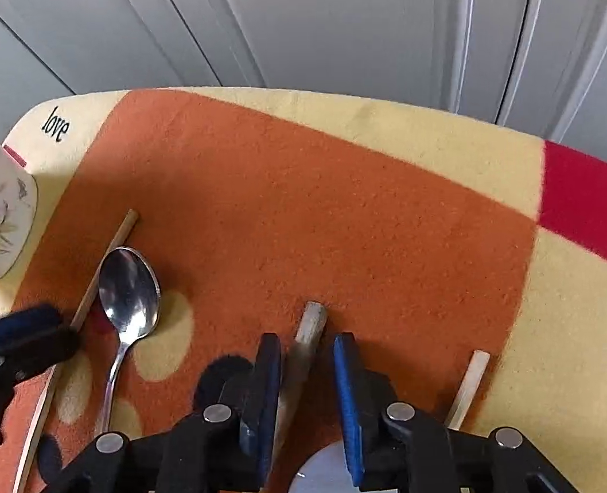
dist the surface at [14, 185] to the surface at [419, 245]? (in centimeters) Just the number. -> 25.2
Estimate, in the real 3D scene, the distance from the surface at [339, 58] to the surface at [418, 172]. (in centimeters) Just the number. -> 36.1
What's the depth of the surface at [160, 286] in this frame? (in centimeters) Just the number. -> 15.3
